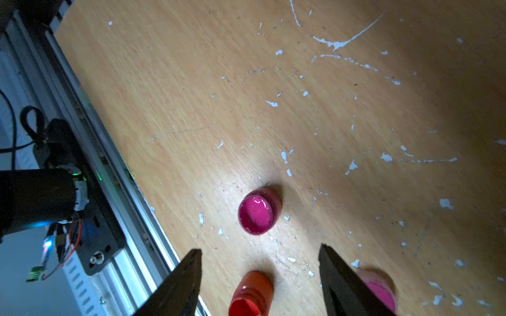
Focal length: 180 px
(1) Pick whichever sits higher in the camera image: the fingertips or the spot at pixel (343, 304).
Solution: In the camera image, the fingertips appear higher than the spot at pixel (343, 304).
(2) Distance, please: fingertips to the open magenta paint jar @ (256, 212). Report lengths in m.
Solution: The open magenta paint jar @ (256, 212) sits 0.048 m from the gripper's fingertips.
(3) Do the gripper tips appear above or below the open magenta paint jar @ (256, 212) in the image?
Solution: The gripper tips appear below the open magenta paint jar @ (256, 212) in the image.
